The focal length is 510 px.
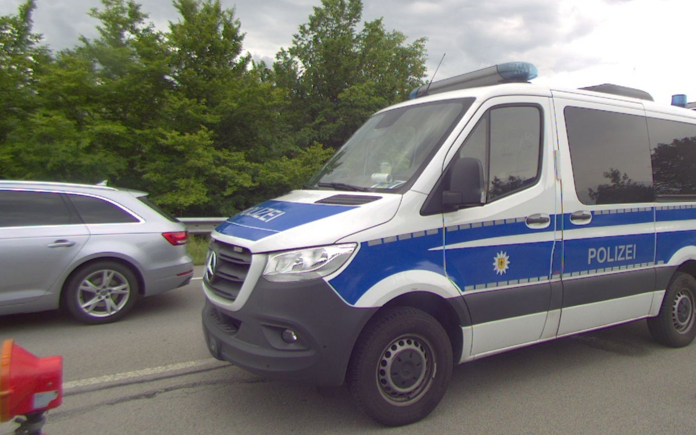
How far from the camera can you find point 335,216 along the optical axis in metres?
3.13

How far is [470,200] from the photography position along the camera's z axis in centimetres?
479

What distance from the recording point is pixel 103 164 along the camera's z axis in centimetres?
1368

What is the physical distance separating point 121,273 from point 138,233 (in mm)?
434

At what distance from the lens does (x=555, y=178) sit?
382 cm

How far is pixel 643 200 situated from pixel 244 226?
346cm

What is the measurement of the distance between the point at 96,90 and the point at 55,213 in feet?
37.1

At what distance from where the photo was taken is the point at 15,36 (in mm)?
15998

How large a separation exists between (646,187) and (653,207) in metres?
0.19

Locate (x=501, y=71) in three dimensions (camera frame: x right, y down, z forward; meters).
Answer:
(1.20, -1.10, 3.83)

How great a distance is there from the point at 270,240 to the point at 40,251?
3.38 meters

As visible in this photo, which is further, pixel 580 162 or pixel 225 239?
pixel 580 162

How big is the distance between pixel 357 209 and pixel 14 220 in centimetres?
402

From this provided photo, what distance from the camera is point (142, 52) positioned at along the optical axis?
1500cm

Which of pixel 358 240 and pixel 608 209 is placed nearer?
pixel 358 240

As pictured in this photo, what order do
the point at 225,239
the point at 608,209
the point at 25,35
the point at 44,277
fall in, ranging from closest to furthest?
1. the point at 225,239
2. the point at 608,209
3. the point at 44,277
4. the point at 25,35

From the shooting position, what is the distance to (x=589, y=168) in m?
3.88

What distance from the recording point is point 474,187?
5.04 m

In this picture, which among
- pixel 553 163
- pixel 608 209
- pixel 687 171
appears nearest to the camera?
pixel 553 163

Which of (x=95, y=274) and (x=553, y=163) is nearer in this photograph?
(x=553, y=163)

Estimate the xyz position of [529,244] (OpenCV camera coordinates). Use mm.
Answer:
(1358, 198, 3684)

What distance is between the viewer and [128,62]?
13.9 meters

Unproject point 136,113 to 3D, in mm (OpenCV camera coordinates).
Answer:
(-6271, -3044, 16090)
